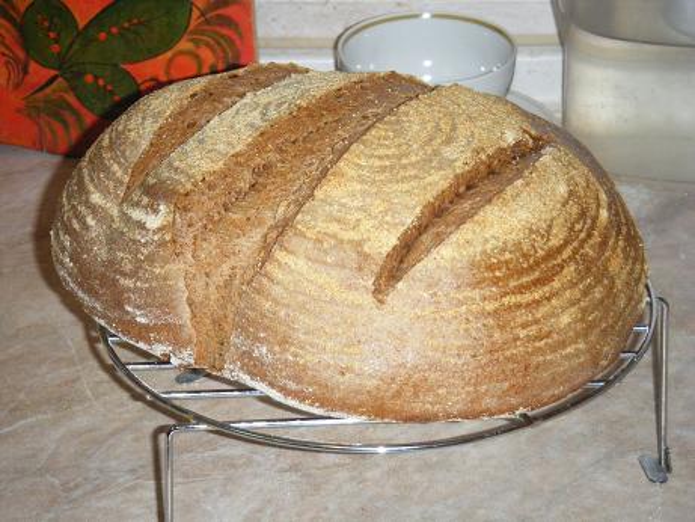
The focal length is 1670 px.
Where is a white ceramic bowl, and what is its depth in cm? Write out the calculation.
Pixel: (431, 50)
Edges: (338, 39), (514, 59)
Size in the image = sqrt((514 - 338)**2 + (59 - 39)**2) = 177 px
True size ~ 11.4 cm
Distance = focal length * true size / size in the image = 1670 * 11.4 / 177 = 107.6 cm
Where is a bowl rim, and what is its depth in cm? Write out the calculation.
Pixel: (425, 15)
Edges: (342, 30), (516, 44)
Size in the image = sqrt((516 - 342)**2 + (44 - 30)**2) = 175 px
True size ~ 11.0 cm
Distance = focal length * true size / size in the image = 1670 * 11.0 / 175 = 105.0 cm
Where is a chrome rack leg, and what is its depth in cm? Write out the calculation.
Pixel: (661, 389)
Edges: (658, 482), (662, 299)
Size in the image = sqrt((662 - 658)**2 + (482 - 299)**2) = 183 px
True size ~ 9.5 cm
Distance = focal length * true size / size in the image = 1670 * 9.5 / 183 = 86.7 cm
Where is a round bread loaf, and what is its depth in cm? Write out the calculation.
Pixel: (356, 245)
Edges: (62, 199), (641, 285)
Size in the image = sqrt((641 - 62)**2 + (285 - 199)**2) = 585 px
True size ~ 27.4 cm
Distance = focal length * true size / size in the image = 1670 * 27.4 / 585 = 78.2 cm
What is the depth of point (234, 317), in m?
0.777
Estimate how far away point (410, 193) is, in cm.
76.8
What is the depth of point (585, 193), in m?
0.794
